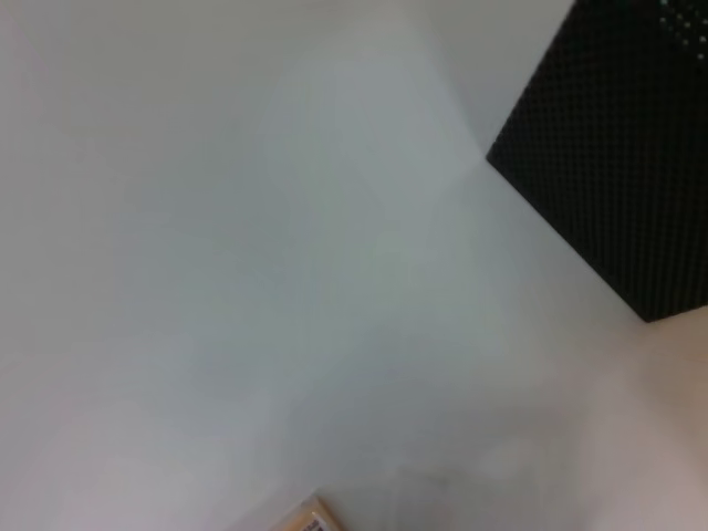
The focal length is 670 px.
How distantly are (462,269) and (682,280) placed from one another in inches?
2.37

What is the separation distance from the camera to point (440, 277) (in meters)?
0.205

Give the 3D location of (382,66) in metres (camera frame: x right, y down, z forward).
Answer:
(0.007, -0.066, 0.222)

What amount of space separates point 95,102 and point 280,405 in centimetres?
11.3

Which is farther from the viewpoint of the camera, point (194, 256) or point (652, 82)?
point (194, 256)

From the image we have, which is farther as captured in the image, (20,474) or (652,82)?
(20,474)

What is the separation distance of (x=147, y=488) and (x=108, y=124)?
0.112 metres

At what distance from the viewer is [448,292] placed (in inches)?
8.04

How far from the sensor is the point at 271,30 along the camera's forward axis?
225 millimetres

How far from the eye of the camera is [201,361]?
19.8 centimetres

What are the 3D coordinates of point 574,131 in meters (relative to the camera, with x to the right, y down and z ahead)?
(0.053, -0.034, 0.169)

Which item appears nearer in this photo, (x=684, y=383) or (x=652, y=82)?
(x=652, y=82)

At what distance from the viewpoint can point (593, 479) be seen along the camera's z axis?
0.192 m

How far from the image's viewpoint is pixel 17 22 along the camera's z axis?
0.730 feet

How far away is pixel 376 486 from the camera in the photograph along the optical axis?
0.190 m

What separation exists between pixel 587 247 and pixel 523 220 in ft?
0.069

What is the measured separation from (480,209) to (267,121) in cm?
7.4

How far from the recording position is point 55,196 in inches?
8.15

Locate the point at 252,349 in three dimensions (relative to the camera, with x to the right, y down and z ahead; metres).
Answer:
(-0.032, 0.024, 0.199)

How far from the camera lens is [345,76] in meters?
0.220

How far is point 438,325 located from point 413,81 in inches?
3.21
